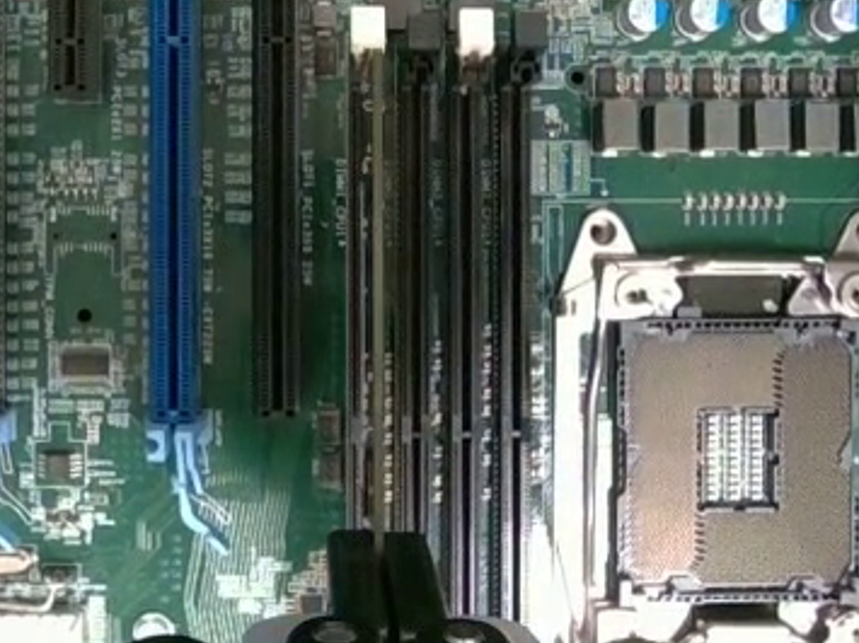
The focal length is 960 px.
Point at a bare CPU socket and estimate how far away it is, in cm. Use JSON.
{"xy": [736, 450], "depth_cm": 19.8}
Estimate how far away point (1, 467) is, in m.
0.198
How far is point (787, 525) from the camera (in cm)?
19.7
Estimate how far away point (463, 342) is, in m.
0.195
